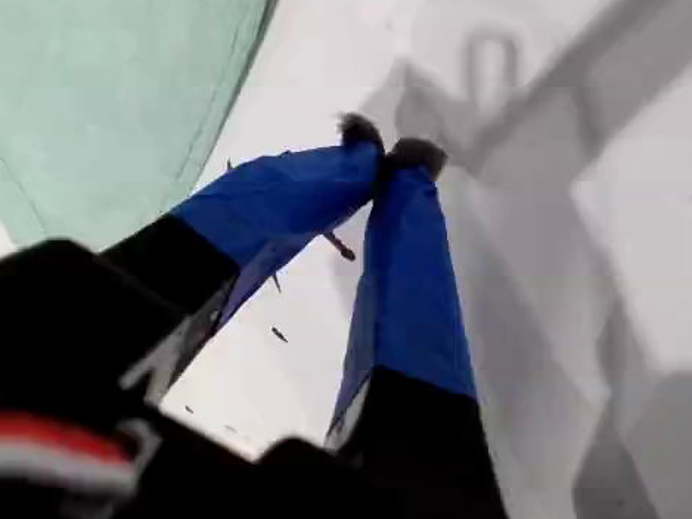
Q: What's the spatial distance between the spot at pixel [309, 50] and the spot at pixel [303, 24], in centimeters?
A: about 0.9 cm
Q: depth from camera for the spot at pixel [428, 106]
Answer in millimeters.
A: about 212 mm
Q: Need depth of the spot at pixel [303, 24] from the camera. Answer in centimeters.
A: about 23.5 cm
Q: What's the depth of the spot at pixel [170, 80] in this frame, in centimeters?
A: about 27.5 cm
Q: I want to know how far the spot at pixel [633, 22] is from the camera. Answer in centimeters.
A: about 17.2 cm
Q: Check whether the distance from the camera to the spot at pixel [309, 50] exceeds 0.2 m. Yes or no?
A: yes
